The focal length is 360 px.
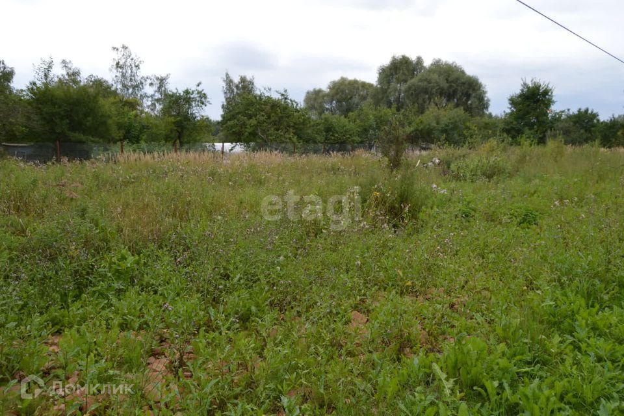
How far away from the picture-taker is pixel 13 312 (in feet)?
8.21

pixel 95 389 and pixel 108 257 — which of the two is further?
pixel 108 257

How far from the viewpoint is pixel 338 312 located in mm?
2992

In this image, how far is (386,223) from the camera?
5.28 meters

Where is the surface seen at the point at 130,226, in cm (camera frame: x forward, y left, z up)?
(400, 199, -20)

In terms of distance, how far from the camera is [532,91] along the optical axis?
2214cm

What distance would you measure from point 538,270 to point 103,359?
371 centimetres

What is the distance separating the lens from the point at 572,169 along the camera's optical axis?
9227mm

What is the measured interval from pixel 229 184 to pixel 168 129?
18055 millimetres

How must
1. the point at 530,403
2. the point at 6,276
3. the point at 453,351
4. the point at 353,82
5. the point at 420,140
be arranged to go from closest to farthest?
the point at 530,403
the point at 453,351
the point at 6,276
the point at 420,140
the point at 353,82

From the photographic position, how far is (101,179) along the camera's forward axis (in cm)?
669

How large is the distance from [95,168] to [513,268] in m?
8.06

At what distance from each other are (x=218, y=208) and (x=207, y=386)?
344 centimetres

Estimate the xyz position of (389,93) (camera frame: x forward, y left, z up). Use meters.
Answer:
(39.00, -8.26, 12.23)

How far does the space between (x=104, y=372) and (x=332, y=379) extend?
1298mm

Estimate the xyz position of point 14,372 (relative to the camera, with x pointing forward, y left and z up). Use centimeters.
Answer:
(204, 167, -92)

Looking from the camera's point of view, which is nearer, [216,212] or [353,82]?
[216,212]

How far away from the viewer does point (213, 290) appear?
3.09 meters

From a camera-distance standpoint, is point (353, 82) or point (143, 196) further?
point (353, 82)

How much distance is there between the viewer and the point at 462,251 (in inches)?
166

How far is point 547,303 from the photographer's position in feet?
8.89

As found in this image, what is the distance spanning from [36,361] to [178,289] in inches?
43.0

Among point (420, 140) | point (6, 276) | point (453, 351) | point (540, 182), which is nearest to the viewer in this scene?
point (453, 351)
